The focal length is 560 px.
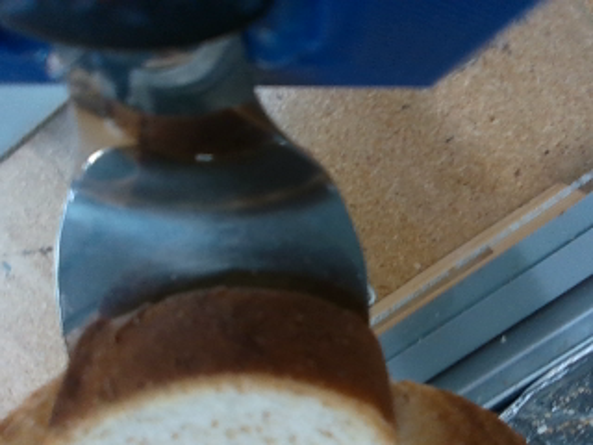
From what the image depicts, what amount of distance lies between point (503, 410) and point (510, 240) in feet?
0.188

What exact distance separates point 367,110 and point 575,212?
0.096 meters

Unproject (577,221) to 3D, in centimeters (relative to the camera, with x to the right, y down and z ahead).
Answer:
(9.2, 0.1, 19.3)

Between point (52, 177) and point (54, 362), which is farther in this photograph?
point (54, 362)

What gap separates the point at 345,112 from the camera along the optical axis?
0.249m

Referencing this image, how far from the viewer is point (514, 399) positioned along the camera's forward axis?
0.189 meters

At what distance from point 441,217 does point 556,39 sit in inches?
3.50

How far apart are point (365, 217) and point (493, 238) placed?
0.074m

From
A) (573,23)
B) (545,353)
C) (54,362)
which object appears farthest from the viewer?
(54,362)

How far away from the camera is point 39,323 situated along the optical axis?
10.93 inches

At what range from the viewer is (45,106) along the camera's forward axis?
0.187m

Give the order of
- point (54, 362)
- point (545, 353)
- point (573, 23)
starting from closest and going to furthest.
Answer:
point (545, 353)
point (573, 23)
point (54, 362)

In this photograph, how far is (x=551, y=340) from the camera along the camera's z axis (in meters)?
0.188

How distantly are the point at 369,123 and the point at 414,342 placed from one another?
98 millimetres

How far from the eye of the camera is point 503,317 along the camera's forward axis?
0.198m

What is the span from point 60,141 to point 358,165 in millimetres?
133

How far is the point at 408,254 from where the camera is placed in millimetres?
267

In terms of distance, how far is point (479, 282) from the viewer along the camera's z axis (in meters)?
0.200

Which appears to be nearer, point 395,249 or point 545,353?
point 545,353

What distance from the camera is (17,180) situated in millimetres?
258

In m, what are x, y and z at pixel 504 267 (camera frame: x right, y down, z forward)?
(0.069, 0.017, 0.198)

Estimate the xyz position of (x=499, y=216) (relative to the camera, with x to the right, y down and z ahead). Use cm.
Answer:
(8.9, -0.2, 26.2)

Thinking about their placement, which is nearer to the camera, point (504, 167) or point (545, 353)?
point (545, 353)
